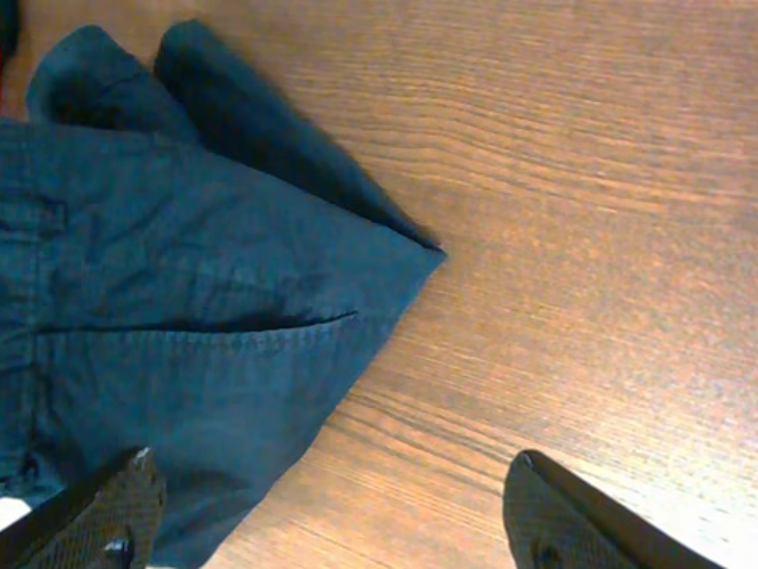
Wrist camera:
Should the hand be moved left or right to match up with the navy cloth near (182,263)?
I'm going with left.
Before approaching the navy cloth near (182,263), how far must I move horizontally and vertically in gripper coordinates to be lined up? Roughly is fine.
It's 80 mm left and 32 mm down.
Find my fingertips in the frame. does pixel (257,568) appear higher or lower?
Pixel (257,568) is lower in the frame.
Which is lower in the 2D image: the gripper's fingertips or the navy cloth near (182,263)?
In the 2D image, the gripper's fingertips appear lower than the navy cloth near (182,263).
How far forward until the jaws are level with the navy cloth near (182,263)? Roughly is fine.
The navy cloth near (182,263): 181 mm.
